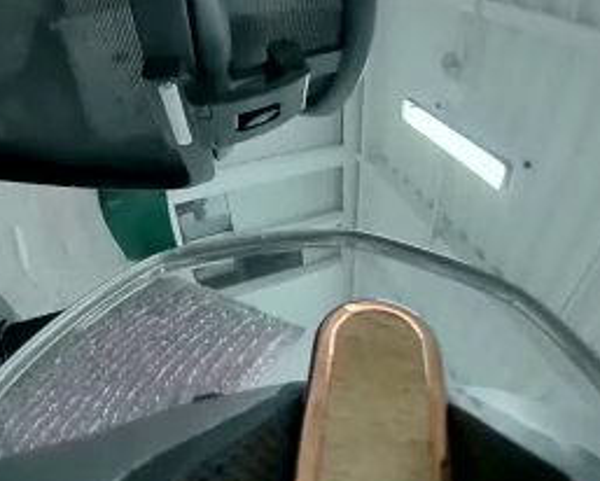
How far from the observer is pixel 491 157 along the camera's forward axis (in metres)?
1.884

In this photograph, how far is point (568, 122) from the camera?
156.1 centimetres

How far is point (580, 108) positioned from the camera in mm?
1458

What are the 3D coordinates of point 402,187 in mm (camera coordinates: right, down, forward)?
(1070, -553, 3562)

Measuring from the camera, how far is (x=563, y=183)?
1.728 meters

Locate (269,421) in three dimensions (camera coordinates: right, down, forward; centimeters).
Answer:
(-1.0, 5.0, 9.5)

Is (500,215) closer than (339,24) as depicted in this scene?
No

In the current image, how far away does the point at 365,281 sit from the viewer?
5.138 metres

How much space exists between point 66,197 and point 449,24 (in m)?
3.074

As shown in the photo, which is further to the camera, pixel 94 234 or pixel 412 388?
pixel 94 234

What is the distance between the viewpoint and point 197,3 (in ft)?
0.767

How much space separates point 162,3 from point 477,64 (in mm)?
2534

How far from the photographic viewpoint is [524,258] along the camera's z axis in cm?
223.0

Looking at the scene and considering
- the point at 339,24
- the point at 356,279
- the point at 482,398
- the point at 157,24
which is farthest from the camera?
the point at 356,279

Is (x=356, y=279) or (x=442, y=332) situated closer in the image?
(x=442, y=332)

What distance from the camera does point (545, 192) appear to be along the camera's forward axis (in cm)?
188.8

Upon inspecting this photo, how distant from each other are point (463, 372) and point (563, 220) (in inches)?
83.22

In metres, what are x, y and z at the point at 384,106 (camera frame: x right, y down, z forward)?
(0.871, -1.448, 3.537)

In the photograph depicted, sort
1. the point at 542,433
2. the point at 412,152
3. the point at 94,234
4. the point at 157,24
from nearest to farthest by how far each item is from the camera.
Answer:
the point at 542,433 < the point at 157,24 < the point at 94,234 < the point at 412,152

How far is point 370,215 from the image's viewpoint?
448.9 cm

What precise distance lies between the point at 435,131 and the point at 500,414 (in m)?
2.582

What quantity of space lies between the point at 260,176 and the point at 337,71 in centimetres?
363.7

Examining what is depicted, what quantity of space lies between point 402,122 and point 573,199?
6.472 feet
